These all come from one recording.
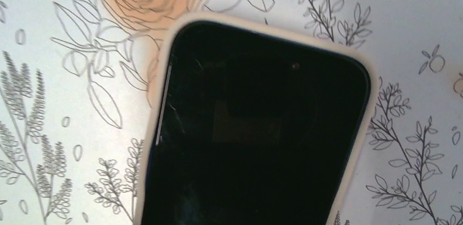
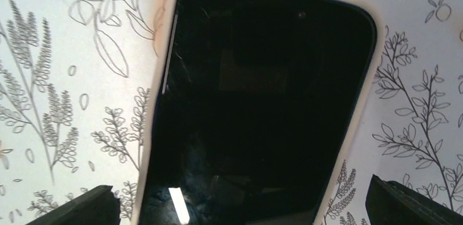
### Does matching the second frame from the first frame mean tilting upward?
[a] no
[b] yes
a

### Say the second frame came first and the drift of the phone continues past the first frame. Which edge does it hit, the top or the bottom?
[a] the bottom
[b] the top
a

